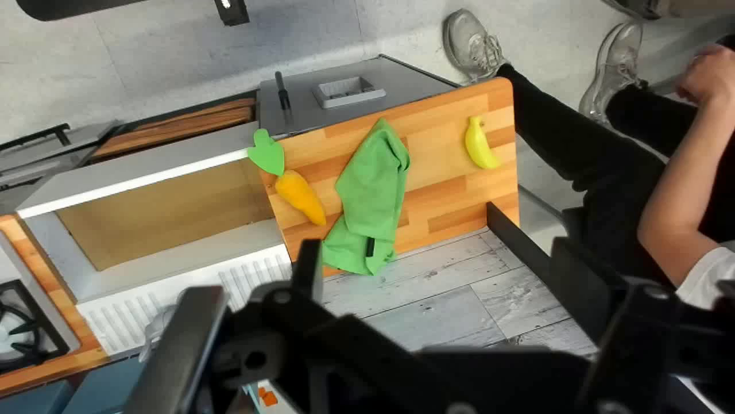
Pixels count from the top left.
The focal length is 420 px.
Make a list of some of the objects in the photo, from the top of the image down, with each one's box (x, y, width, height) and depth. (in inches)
gray shoe: [443, 9, 65, 71], 40.5 in
gray shoe: [579, 21, 64, 103], 46.4 in
yellow toy banana: [465, 116, 36, 53], 24.4 in
green cloth: [323, 118, 87, 157], 24.1 in

